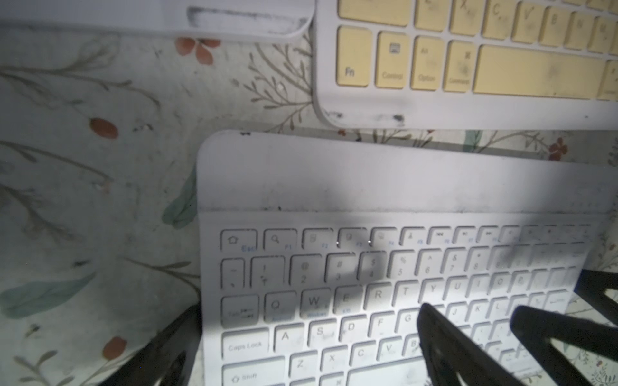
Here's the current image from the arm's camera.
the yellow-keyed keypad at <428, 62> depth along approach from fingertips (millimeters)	42
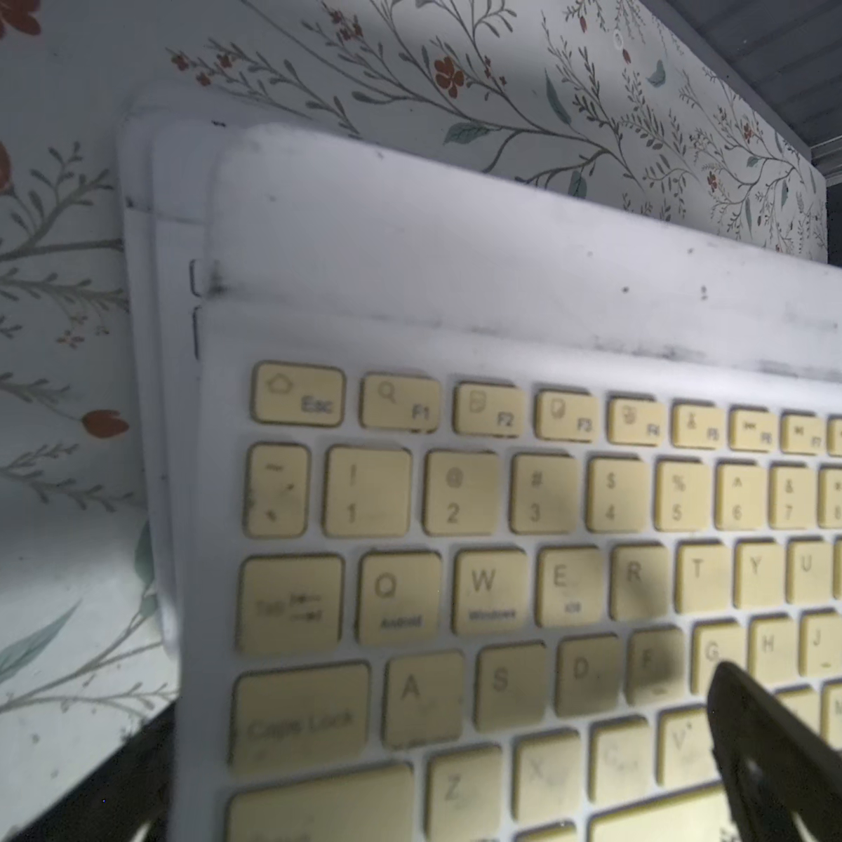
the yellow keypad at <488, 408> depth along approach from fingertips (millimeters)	16
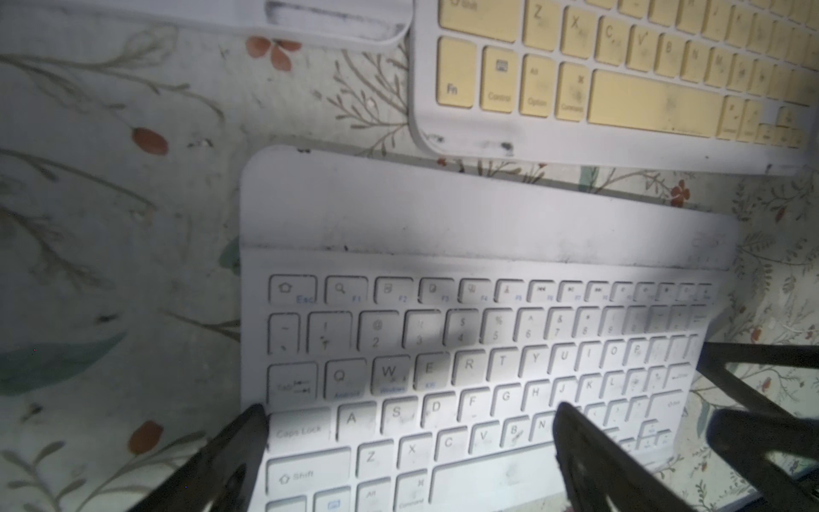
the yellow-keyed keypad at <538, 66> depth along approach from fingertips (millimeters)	60
